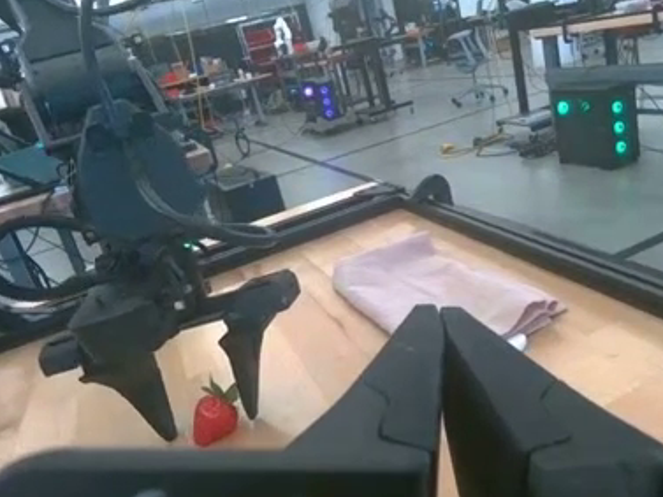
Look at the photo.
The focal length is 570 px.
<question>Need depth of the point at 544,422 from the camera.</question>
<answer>6.2 cm</answer>
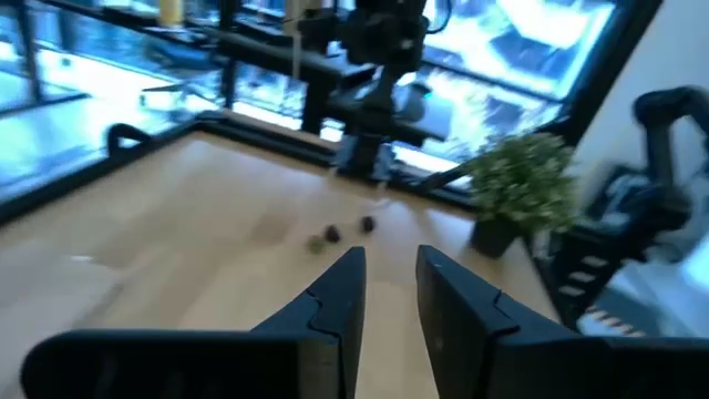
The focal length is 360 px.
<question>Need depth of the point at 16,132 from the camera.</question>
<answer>206.2 cm</answer>
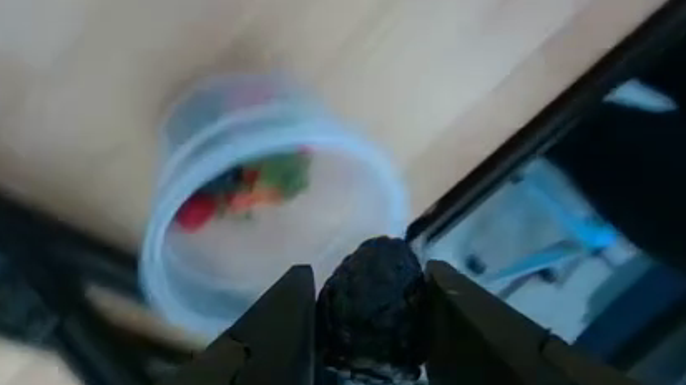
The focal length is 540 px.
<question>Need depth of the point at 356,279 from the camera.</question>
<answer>9.4 cm</answer>
